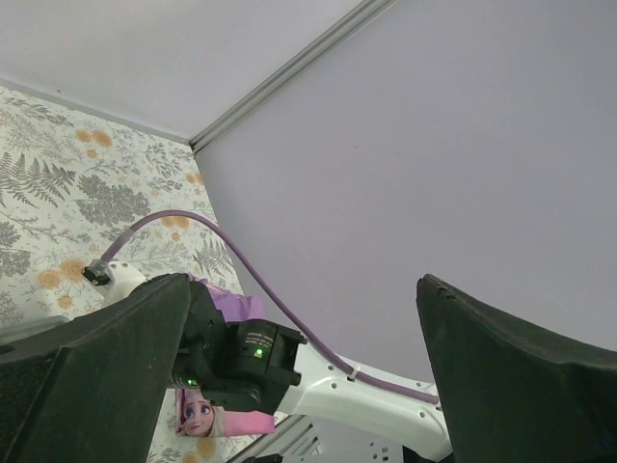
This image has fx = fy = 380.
Q: Work out whether the spot at (415,425) or the spot at (511,76) is the more distant one.
A: the spot at (511,76)
Q: Report the depth value at the spot at (505,50). No need to be exact.
A: 0.71 metres
Q: Please report the distance between the lens and the spot at (388,131). No need to be exact.
A: 0.81 metres
Q: What is the distance between the camera and the spot at (202,180)? No need to be exact.
A: 1.01 metres
Q: The spot at (68,64) is how far from the camera? No need to be exact.
A: 0.65 metres
Q: In three-dimensional space, how far apart are the spot at (415,425) and the spot at (388,131)? No need to be exact.
A: 0.61 metres
Q: Distance of the spot at (329,389) from the lens? No need to be exact.
A: 0.35 metres
